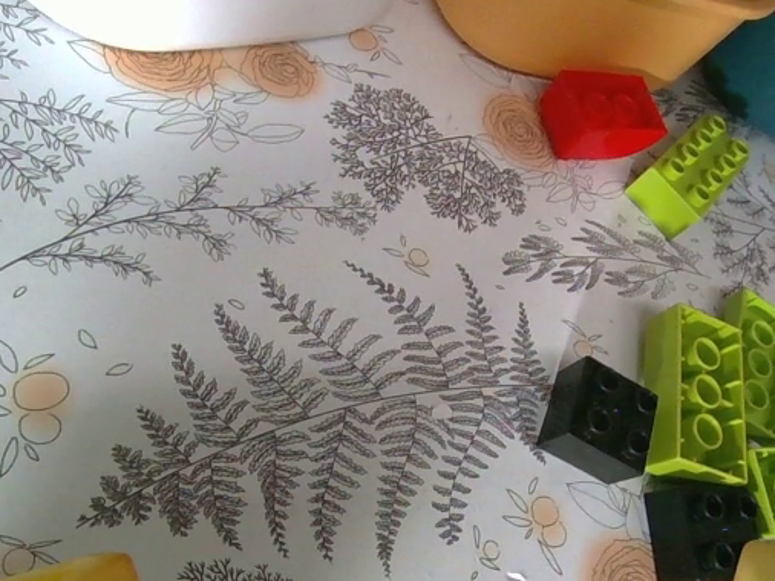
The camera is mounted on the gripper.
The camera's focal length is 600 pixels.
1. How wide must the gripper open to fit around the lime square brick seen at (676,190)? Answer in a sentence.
The physical width of the lime square brick seen at (676,190) comes out to 3.0 cm.
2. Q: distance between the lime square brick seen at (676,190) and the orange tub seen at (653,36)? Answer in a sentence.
The straight-line distance between the lime square brick seen at (676,190) and the orange tub seen at (653,36) is 6.6 cm.
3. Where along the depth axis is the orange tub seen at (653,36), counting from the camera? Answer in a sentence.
The picture puts the orange tub seen at (653,36) at a depth of 25.2 cm.
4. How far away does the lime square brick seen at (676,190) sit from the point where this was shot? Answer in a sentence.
The lime square brick seen at (676,190) appears at a camera distance of 25.8 cm.
